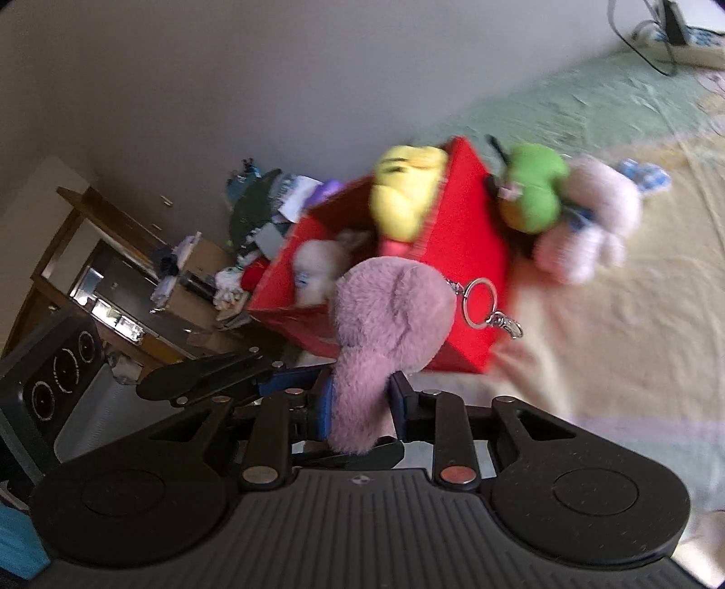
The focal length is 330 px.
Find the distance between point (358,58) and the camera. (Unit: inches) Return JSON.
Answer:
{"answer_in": 22.8}
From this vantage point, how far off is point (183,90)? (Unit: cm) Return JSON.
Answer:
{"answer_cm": 79.0}
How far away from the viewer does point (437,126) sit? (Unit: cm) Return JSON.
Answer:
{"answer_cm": 66.0}
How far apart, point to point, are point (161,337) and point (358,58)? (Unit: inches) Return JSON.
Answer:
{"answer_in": 145.6}
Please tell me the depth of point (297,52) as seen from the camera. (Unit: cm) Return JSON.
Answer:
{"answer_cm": 60.4}
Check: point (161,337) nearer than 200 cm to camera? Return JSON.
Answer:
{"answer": false}
